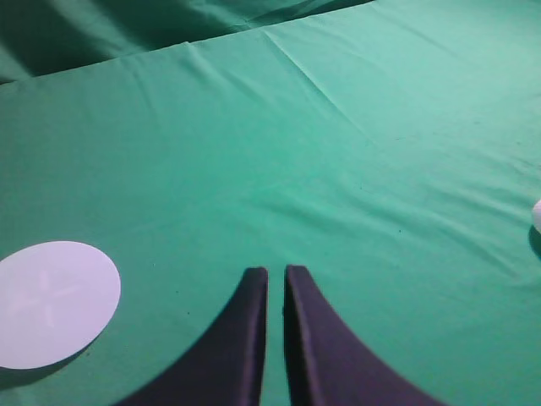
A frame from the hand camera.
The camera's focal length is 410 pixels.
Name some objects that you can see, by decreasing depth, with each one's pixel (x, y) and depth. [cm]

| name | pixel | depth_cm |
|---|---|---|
| white round object | [537, 209] | 38.8 |
| white round object | [56, 298] | 34.8 |

